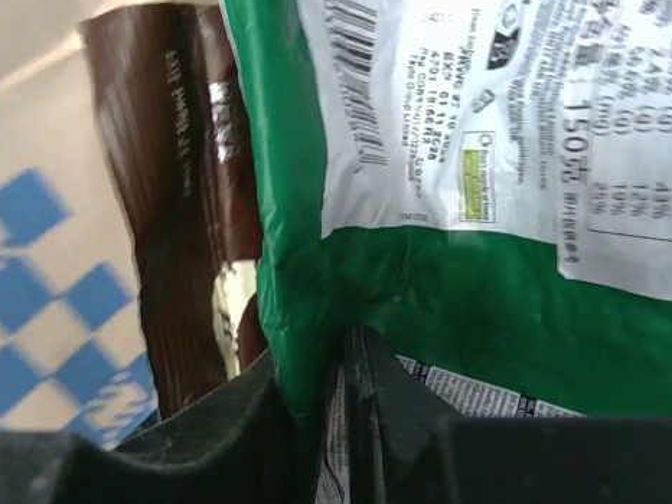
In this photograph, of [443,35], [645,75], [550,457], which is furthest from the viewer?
[443,35]

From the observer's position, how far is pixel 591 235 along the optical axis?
12.7cm

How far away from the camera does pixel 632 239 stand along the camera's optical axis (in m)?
0.122

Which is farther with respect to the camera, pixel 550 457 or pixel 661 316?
pixel 661 316

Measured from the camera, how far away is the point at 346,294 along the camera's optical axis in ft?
0.468

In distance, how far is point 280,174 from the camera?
121 mm

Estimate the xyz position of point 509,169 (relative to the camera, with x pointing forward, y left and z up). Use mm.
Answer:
(133, -41, 19)

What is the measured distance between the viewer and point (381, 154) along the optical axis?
14.3 cm

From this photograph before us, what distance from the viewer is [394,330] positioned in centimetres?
15.0

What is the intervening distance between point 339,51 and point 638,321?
0.094m

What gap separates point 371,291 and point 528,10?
75mm

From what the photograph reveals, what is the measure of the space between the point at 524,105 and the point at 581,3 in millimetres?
23

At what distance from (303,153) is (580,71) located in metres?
0.062

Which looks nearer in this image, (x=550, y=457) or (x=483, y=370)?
(x=550, y=457)

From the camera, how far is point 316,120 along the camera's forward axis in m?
0.132

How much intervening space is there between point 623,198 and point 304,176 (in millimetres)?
70

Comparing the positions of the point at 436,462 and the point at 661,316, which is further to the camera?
the point at 661,316

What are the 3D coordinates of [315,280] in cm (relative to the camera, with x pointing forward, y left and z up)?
(13.2, 0.5, -0.7)

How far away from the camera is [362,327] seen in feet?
0.451

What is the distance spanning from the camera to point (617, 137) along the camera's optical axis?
0.117m

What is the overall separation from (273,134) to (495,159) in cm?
5.3

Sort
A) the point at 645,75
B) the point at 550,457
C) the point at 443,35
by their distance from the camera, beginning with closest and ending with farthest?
the point at 550,457 → the point at 645,75 → the point at 443,35

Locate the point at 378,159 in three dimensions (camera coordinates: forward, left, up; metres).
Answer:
(0.143, -0.011, 0.023)
